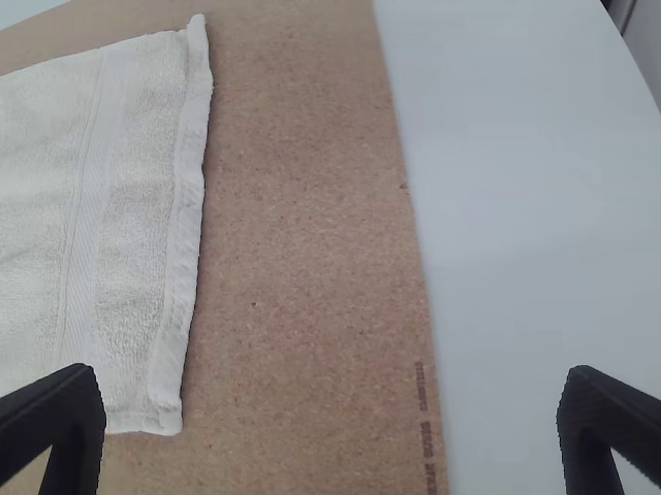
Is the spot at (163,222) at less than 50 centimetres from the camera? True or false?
True.

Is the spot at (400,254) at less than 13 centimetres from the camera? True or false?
False.

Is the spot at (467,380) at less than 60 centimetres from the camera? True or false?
True.

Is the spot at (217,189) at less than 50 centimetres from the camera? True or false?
True.

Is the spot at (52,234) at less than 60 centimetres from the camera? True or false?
True.

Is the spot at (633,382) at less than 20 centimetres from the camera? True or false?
False.

